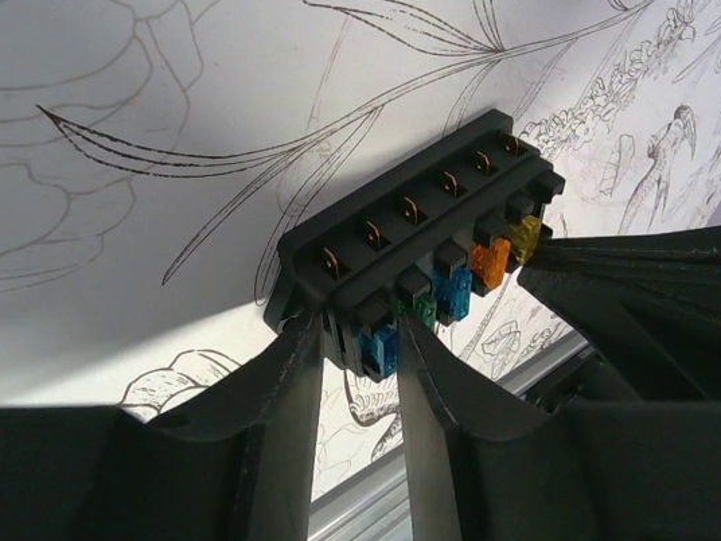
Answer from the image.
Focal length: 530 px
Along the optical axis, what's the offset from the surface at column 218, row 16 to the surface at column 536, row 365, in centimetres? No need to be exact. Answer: The surface at column 536, row 365 sits deeper in the scene than the surface at column 218, row 16, by 30 centimeters.
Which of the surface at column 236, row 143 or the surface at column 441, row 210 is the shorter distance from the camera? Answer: Looking at the surface at column 236, row 143 and the surface at column 441, row 210, what sits nearer the lens is the surface at column 236, row 143.
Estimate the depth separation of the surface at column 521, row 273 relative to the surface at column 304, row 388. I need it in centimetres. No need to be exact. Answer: Subtracting the depth of the surface at column 304, row 388 from that of the surface at column 521, row 273 gives 7 centimeters.
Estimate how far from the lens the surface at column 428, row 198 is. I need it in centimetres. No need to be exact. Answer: The depth at the surface at column 428, row 198 is 16 centimeters.
